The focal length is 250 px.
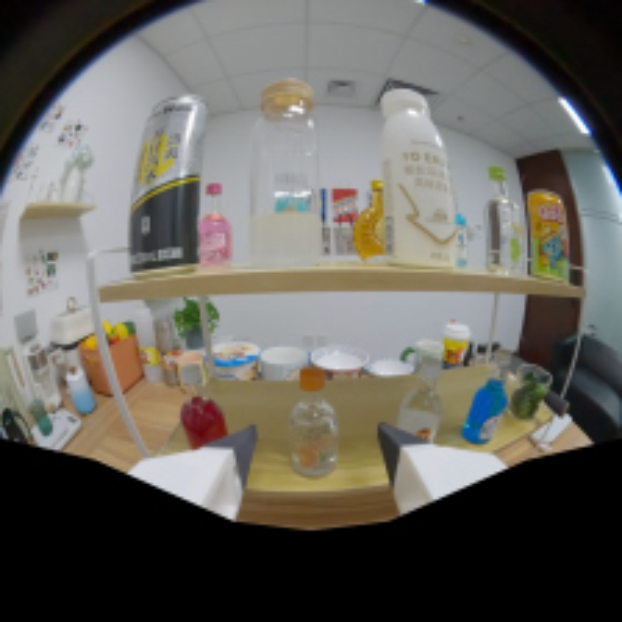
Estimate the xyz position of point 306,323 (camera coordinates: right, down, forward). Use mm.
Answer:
(-37, 93, 2075)

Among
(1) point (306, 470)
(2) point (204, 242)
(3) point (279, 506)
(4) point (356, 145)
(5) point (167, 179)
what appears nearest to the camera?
(5) point (167, 179)

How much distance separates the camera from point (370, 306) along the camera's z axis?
6.727 feet

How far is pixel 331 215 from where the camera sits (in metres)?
1.86

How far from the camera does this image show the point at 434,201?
12.5 centimetres

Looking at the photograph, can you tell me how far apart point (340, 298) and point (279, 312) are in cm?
52.9

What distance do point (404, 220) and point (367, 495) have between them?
368mm

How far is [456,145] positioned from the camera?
1.70 m

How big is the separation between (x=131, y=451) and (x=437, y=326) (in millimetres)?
2379

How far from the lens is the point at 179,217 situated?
13.0 centimetres

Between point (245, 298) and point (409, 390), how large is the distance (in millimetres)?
1853

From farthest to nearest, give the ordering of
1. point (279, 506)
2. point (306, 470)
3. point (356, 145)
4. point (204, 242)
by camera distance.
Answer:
point (356, 145)
point (279, 506)
point (204, 242)
point (306, 470)

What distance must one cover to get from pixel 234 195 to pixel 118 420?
1898 millimetres

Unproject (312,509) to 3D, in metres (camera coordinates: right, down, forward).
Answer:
(0.002, 0.284, 0.262)

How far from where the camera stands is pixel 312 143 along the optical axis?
0.403ft

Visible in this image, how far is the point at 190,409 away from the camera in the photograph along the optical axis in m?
0.16

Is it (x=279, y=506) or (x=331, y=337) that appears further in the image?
(x=331, y=337)

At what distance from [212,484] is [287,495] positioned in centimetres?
13.2

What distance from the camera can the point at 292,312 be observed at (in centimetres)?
204.9

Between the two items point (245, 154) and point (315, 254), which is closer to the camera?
point (315, 254)

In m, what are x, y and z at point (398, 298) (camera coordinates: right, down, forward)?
(0.766, -0.125, 2.036)

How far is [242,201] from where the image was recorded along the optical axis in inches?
71.80

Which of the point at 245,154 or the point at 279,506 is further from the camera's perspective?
the point at 245,154
